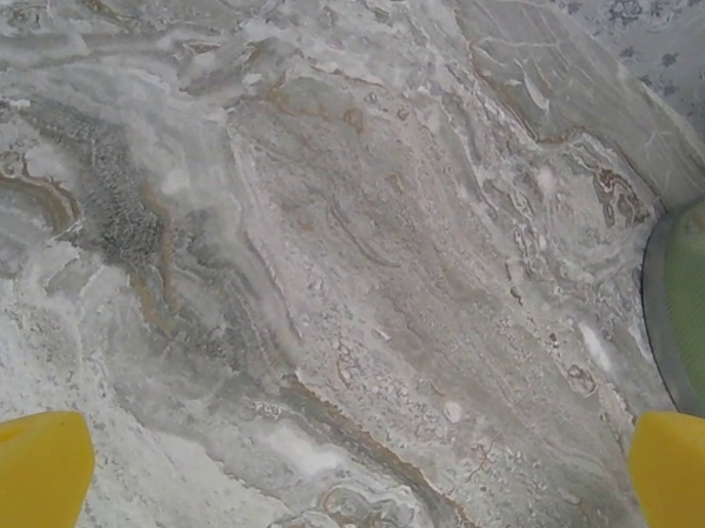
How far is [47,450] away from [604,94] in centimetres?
44.5

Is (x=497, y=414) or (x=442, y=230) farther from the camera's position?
(x=442, y=230)

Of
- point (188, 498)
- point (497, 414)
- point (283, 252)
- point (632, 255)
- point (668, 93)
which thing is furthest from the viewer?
point (668, 93)

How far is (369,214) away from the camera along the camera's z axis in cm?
29.1

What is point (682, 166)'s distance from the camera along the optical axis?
1.421 ft

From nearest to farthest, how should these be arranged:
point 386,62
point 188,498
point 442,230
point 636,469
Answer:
1. point 636,469
2. point 188,498
3. point 442,230
4. point 386,62

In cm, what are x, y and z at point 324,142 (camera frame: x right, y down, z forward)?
(-1.5, -6.6, 29.3)

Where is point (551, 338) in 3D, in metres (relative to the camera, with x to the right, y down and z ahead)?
(0.117, 0.044, 0.320)

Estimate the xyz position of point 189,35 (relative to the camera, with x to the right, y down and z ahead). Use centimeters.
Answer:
(-8.5, -12.0, 27.7)

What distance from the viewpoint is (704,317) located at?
12.61 inches

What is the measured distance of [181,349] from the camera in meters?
0.231

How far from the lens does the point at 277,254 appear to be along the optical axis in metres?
0.262

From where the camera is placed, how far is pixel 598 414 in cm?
31.8

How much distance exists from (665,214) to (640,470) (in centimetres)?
36.7

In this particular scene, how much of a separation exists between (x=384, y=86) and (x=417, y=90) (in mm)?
24

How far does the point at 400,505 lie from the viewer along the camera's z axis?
252mm

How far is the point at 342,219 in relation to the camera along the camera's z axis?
283 millimetres

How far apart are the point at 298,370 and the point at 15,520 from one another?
176mm

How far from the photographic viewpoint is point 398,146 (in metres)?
0.314

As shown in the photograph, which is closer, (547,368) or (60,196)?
(60,196)

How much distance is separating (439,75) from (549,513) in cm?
26.3

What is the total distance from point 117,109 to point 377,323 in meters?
0.161

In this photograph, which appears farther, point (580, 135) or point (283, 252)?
point (580, 135)
